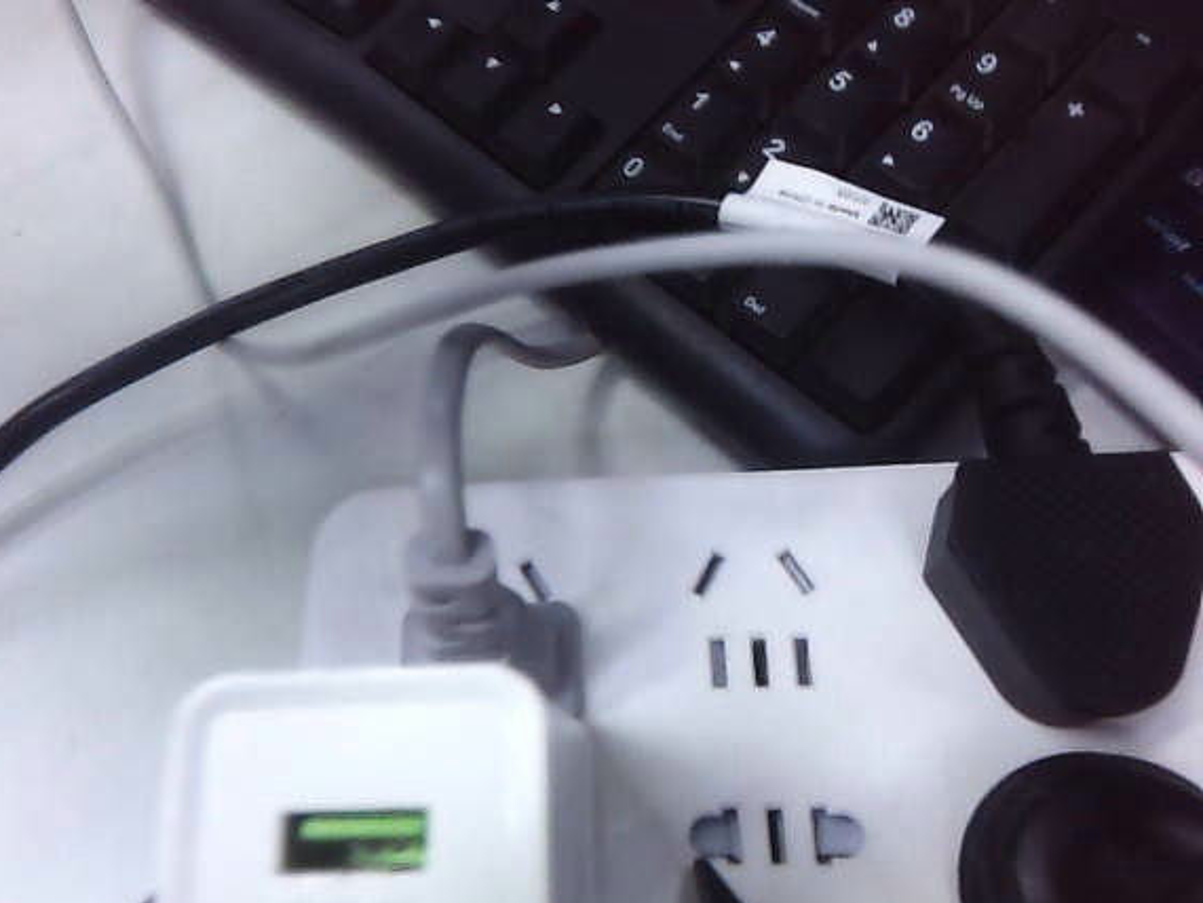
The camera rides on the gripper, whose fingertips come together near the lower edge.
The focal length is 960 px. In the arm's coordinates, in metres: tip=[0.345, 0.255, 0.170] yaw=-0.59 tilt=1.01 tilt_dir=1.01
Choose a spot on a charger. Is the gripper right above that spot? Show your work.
Charger: pixel (370, 844)
Where the gripper would land: (450, 876)
Error right in the image ≈ -0.004 m
Error up in the image ≈ 0.000 m
Image right, in the arm's axes = (cos(yaw), sin(yaw)) = (cos(-0.59), sin(-0.59)) = (0.831, -0.556)
Image up, in the arm's axes = (-sin(yaw), cos(yaw)) = (0.556, 0.831)
Move = error right × image right + error up × image up = -0.004 × (0.831, -0.556) + 0.000 × (0.556, 0.831) = (-0.003, 0.002) m
Target = tip + move = (0.345, 0.255) + (-0.003, 0.002) = (0.342, 0.257) m
Length of the move = √((-0.003)² + 0.002²) = 0.004 m
Lined up (within 0.02 m)? 0.004 < 0.02, so yes
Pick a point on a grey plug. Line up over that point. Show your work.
Grey plug: pixel (475, 604)
Where the gripper would land: (450, 876)
Error right in the image ≈ 0.000 m
Error up in the image ≈ 0.032 m
Image right, in the arm's axes = (cos(yaw), sin(yaw)) = (cos(-0.59), sin(-0.59)) = (0.831, -0.556)
Image up, in the arm's axes = (-sin(yaw), cos(yaw)) = (0.556, 0.831)
Move = error right × image right + error up × image up = 0.000 × (0.831, -0.556) + 0.032 × (0.556, 0.831) = (0.018, 0.027) m
Target = tip + move = (0.345, 0.255) + (0.018, 0.027) = (0.363, 0.282) m
Length of the move = √(0.018² + 0.027²) = 0.032 m
Already lined up (within 0.02 m)? 0.032 ≥ 0.02, so no
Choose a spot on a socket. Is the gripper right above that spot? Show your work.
Socket: pixel (760, 570)
Where the gripper would land: (450, 876)
Error right in the image ≈ 0.041 m
Error up in the image ≈ 0.050 m
Image right, in the arm's axes = (cos(yaw), sin(yaw)) = (cos(-0.59), sin(-0.59)) = (0.831, -0.556)
Image up, in the arm's axes = (-sin(yaw), cos(yaw)) = (0.556, 0.831)
Move = error right × image right + error up × image up = 0.041 × (0.831, -0.556) + 0.050 × (0.556, 0.831) = (0.062, 0.019) m
Target = tip + move = (0.345, 0.255) + (0.062, 0.019) = (0.407, 0.274) m
Length of the move = √(0.062² + 0.019²) = 0.065 m
Lined up (within 0.02 m)? 0.065 ≥ 0.02, so no
